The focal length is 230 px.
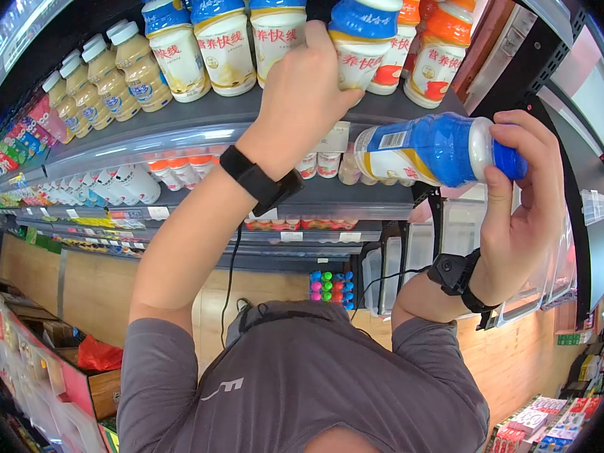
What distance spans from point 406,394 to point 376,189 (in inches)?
19.11

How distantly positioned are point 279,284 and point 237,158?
1.497 metres

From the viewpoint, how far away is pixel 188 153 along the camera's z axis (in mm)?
428

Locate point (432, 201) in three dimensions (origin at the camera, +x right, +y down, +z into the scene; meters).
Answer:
(0.342, -0.063, 0.540)

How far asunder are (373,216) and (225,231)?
556 mm

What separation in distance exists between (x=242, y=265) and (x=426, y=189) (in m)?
1.194

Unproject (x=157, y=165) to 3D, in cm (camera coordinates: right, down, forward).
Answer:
(-33.6, -14.1, 45.5)

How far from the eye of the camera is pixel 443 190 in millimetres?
494

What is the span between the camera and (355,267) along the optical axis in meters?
1.343

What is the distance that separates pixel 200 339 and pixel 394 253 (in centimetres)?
157.6

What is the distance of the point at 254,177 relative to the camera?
0.625 feet

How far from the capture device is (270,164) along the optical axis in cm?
19.4

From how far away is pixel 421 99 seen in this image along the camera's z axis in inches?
10.88

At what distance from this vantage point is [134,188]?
48.7cm

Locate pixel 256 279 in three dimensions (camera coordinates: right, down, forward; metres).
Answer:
(-0.330, 0.388, 1.645)

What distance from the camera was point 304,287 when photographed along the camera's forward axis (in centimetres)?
154.9

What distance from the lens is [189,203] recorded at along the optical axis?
208mm
